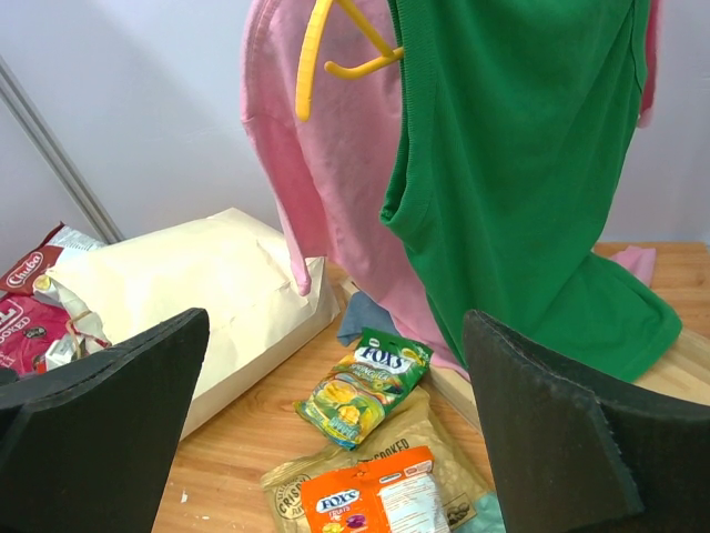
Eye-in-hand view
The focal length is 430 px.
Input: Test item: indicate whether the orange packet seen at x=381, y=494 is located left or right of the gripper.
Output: It's right for the orange packet seen at x=381, y=494.
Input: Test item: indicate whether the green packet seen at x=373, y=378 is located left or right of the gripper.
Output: It's right for the green packet seen at x=373, y=378.
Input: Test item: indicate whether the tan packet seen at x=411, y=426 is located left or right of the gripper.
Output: It's right for the tan packet seen at x=411, y=426.
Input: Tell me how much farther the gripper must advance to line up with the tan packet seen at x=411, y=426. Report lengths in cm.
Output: 8.6 cm or so.
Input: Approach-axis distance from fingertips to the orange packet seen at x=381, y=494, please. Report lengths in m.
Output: Something like 0.015 m.
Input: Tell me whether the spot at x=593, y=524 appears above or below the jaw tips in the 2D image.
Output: The spot at x=593, y=524 appears below the jaw tips in the 2D image.
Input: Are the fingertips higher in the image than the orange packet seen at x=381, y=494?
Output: Yes.
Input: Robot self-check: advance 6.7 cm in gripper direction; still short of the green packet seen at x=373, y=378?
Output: Yes
